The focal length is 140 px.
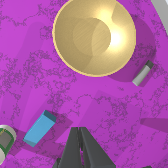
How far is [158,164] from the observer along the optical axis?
0.311 metres

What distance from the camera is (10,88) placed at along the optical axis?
0.724 ft

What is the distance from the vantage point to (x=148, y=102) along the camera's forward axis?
0.256 metres

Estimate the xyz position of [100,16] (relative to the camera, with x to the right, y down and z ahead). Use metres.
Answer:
(0.029, -0.108, 0.202)

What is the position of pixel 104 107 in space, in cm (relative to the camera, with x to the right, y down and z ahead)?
(3.8, 4.3, 24.7)

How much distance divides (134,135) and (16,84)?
0.847ft

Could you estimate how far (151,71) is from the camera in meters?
0.241

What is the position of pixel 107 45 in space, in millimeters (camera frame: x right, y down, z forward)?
(40, -63, 218)

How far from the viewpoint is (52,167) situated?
0.265 metres

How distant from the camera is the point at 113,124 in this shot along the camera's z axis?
10.17 inches

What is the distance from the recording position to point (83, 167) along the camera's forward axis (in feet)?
0.880

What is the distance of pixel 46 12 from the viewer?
0.651ft

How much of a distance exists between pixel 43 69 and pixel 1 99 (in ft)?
0.338

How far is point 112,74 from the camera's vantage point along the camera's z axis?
23.5 cm
